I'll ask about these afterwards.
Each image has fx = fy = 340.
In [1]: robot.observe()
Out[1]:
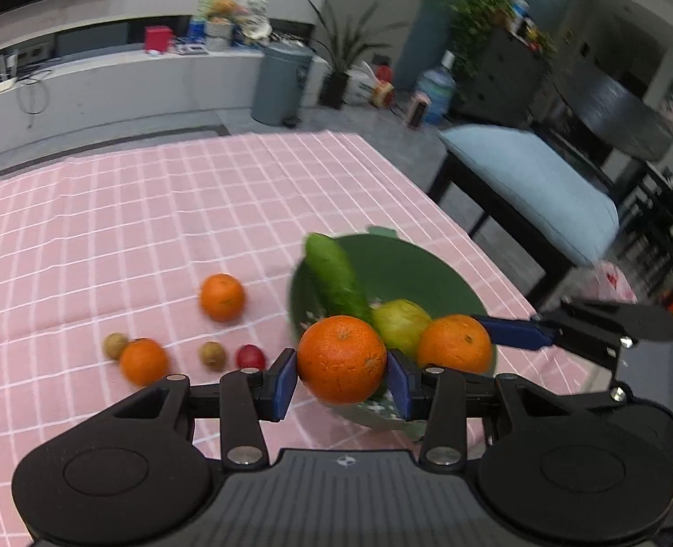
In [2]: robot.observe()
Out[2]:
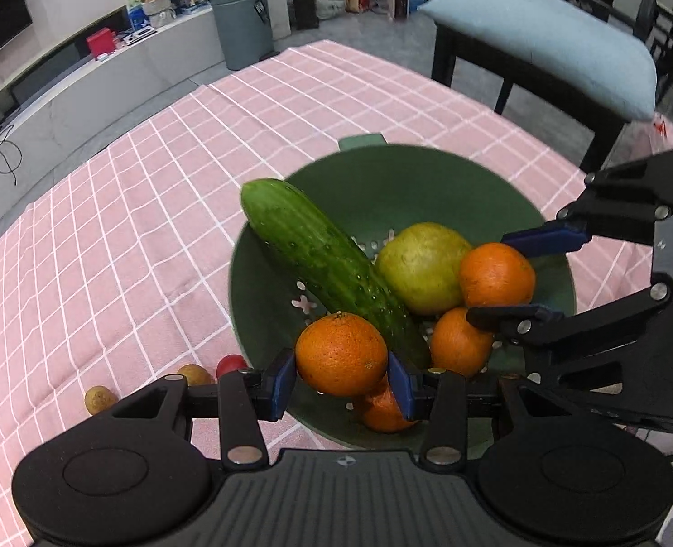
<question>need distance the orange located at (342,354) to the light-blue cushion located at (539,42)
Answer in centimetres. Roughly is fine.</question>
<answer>54 cm.</answer>
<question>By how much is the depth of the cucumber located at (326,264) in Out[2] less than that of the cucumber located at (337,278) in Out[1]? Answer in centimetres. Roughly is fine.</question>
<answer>10 cm.</answer>
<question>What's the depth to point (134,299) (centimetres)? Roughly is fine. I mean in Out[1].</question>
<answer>30 cm.</answer>
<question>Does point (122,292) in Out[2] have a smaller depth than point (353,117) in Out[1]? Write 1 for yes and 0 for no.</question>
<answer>1</answer>
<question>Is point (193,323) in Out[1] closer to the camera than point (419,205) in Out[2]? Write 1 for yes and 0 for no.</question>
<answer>0</answer>
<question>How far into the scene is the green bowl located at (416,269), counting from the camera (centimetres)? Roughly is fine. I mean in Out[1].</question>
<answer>36 cm.</answer>
